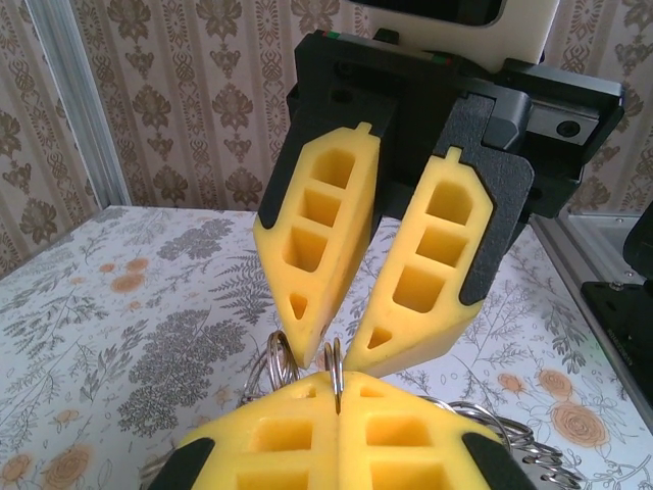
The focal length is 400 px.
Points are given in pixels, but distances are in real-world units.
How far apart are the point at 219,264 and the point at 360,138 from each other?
449 mm

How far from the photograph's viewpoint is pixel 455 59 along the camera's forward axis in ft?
0.393

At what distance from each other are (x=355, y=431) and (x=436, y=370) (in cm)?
32.5

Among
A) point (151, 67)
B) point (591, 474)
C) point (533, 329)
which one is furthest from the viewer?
point (151, 67)

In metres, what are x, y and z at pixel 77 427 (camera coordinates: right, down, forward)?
(-0.208, 0.149, 0.323)

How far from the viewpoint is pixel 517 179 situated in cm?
9.9

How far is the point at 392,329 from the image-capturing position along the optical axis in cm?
9.6

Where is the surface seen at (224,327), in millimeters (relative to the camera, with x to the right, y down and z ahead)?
(-112, 87, 423)

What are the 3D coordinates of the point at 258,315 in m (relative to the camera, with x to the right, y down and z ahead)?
(-0.079, 0.077, 0.438)

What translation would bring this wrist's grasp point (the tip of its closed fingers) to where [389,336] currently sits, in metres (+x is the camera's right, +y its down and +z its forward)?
(0.013, -0.012, 0.004)

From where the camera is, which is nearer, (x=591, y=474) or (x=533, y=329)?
(x=591, y=474)

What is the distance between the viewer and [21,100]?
22.47 inches

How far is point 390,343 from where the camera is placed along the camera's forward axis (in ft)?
0.315

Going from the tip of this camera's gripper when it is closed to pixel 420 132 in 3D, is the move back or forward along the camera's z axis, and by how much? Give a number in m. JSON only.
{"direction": "forward", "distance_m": 0.032}

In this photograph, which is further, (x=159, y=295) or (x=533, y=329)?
(x=159, y=295)

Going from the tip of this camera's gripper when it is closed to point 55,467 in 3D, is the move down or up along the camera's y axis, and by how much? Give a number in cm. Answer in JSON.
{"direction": "down", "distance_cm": 13.2}

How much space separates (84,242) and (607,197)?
80.7 centimetres

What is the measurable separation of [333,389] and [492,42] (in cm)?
10.3

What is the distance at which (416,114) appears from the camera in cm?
12.1

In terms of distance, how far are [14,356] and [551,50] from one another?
73.3cm

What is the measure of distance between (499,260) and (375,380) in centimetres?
4.2

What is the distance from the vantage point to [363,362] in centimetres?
9.6

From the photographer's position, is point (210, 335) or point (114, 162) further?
point (114, 162)

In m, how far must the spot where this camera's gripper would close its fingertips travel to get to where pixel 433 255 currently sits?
0.042

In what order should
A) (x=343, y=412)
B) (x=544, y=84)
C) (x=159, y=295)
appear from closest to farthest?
(x=343, y=412) → (x=544, y=84) → (x=159, y=295)

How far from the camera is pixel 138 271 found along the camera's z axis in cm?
52.0

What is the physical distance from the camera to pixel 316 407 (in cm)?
7.3
